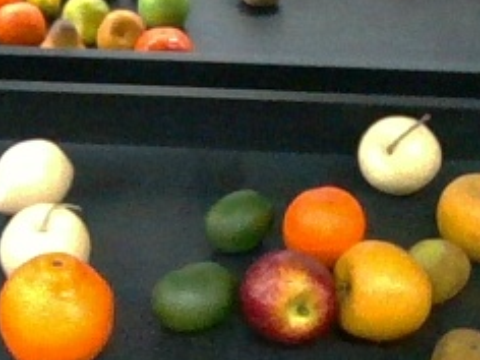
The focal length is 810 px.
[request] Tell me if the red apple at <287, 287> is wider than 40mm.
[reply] yes
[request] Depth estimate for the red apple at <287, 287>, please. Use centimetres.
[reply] I'd estimate 68.1cm.
